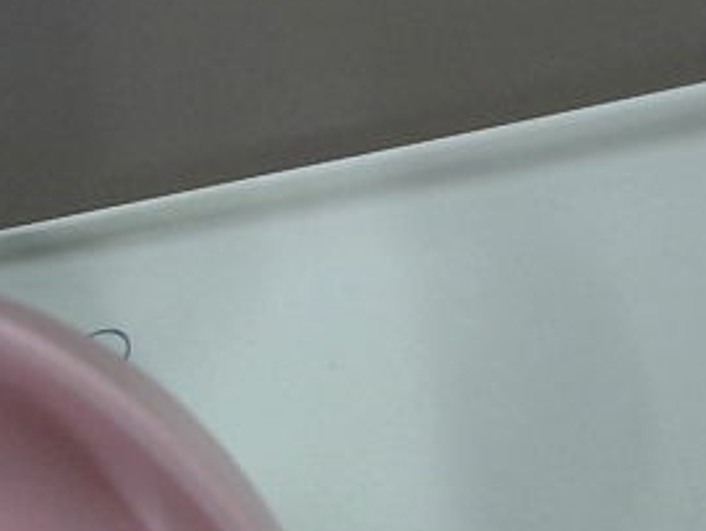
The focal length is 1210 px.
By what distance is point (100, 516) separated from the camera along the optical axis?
0.204m

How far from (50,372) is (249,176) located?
0.159 meters

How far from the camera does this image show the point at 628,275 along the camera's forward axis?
0.316 metres

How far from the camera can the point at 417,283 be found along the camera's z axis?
33.7cm

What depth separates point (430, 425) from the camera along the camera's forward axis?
13.30 inches

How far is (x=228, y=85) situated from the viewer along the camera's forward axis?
0.356 m

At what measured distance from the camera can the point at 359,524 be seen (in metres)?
0.347

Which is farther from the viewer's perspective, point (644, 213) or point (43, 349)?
point (644, 213)

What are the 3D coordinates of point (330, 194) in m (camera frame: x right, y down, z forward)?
(-0.006, -0.020, 0.344)

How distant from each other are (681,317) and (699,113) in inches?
2.00

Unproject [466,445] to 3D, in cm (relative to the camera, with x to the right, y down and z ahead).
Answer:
(3.0, 4.8, 33.4)

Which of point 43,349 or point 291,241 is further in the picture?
point 291,241

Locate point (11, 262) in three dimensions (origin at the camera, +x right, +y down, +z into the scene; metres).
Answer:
(-0.110, 0.000, 0.386)

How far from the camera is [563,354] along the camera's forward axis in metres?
0.323

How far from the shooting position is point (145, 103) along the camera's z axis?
367 millimetres

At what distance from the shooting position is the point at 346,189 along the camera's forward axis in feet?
1.120

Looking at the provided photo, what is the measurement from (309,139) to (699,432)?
0.421 feet

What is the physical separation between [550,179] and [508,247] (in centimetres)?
2.1

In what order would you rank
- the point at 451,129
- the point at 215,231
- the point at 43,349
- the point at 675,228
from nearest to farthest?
1. the point at 43,349
2. the point at 675,228
3. the point at 451,129
4. the point at 215,231

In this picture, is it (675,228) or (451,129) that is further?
(451,129)

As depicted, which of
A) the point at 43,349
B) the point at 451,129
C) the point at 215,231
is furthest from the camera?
the point at 215,231

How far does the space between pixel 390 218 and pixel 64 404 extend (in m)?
0.153

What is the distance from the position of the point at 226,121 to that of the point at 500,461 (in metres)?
0.123
